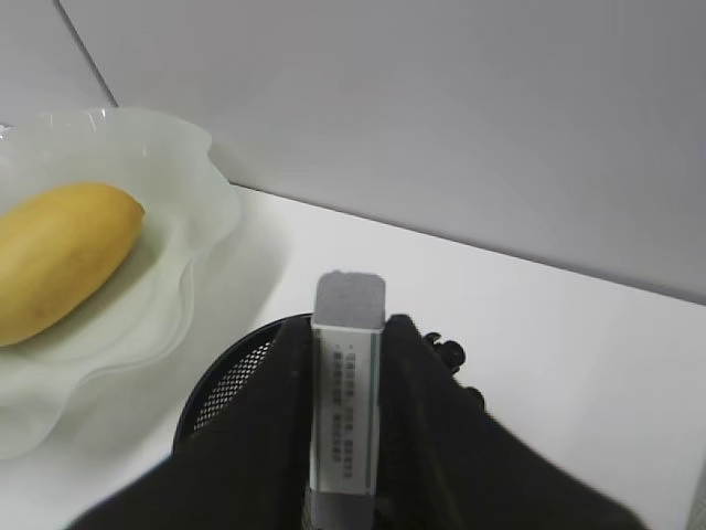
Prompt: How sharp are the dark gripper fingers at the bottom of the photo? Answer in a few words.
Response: blurry and out of focus

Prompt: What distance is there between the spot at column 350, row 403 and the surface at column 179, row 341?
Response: 0.185 meters

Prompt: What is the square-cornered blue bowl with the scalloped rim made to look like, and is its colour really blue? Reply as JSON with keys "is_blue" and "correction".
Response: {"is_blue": false, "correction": "The bowl is a pale, whitish colour and has a rounded, wavy rim, not square corners."}

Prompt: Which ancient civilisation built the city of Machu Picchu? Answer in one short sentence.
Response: The Inca built Machu Picchu.

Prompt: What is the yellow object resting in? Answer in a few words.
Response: a dish with a wavy edge

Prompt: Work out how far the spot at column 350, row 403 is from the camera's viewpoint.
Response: 0.114 meters

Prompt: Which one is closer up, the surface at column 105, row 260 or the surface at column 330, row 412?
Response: the surface at column 330, row 412

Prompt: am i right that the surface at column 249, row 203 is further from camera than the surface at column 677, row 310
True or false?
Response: true

